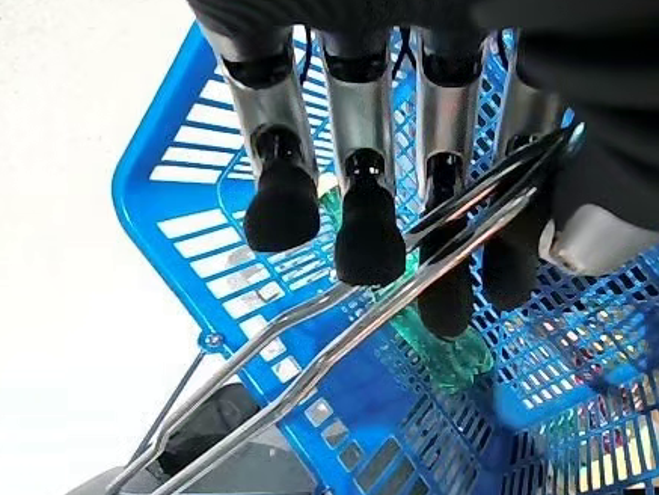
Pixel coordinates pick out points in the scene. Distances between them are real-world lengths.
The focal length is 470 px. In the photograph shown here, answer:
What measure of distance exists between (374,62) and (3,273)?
833 millimetres

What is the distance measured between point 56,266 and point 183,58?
616mm

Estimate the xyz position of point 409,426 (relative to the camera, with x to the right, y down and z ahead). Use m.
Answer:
(0.064, 0.144, 0.363)

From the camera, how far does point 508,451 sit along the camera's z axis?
1.344 ft

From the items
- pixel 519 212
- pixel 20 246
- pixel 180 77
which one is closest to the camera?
pixel 519 212

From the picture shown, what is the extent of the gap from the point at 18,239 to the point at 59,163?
0.136m

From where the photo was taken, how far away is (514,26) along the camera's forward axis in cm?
6.3

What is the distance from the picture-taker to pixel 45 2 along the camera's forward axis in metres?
0.872

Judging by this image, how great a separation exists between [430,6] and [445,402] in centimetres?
39.8

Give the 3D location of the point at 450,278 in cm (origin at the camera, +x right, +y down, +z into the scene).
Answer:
(3.3, 0.9, 12.8)

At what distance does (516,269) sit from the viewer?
0.119m

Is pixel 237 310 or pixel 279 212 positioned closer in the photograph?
pixel 279 212

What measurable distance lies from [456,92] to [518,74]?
0.052ft

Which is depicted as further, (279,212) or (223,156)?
(223,156)

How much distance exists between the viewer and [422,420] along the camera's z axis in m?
0.380

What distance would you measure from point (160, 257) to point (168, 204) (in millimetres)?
50

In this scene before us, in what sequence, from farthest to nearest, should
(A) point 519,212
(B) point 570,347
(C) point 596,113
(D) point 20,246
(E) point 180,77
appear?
(D) point 20,246
(B) point 570,347
(E) point 180,77
(A) point 519,212
(C) point 596,113

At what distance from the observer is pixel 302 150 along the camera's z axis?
0.414 ft

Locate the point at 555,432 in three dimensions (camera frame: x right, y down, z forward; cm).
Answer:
(20.6, 16.8, 40.2)

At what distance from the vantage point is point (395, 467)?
32.6cm

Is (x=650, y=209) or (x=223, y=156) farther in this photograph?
(x=223, y=156)

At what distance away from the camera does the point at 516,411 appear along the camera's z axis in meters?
0.441

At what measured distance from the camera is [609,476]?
30.5 centimetres
